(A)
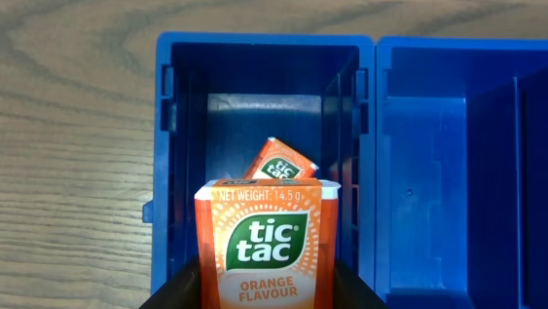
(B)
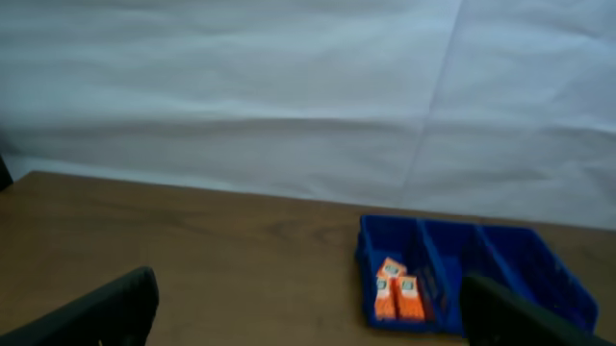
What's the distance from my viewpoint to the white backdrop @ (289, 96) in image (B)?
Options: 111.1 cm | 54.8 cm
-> 54.8 cm
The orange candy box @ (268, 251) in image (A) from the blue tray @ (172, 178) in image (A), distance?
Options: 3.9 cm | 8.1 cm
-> 8.1 cm
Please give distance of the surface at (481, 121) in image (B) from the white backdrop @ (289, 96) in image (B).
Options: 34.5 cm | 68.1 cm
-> 34.5 cm
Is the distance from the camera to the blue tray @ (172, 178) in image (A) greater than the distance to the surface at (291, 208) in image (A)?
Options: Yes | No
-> Yes
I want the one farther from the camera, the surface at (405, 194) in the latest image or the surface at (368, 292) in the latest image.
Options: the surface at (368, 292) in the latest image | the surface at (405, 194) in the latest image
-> the surface at (405, 194) in the latest image
